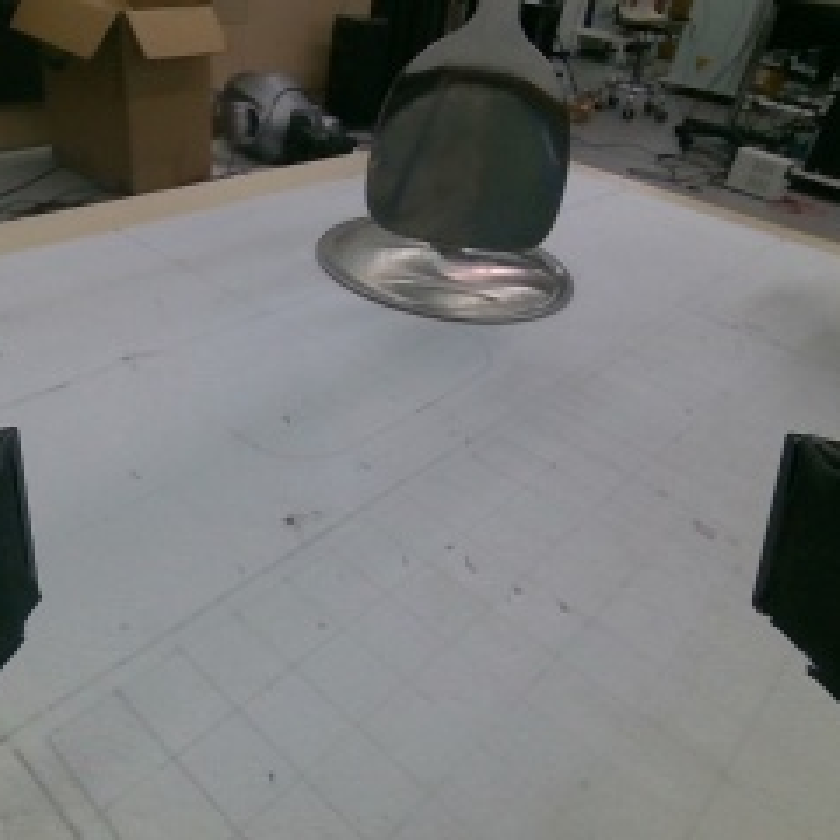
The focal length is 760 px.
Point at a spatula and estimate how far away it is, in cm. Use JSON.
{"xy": [470, 155], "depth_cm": 30.8}
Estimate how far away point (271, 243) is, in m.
0.447
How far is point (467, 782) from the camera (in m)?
0.182
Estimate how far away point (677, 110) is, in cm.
405.5
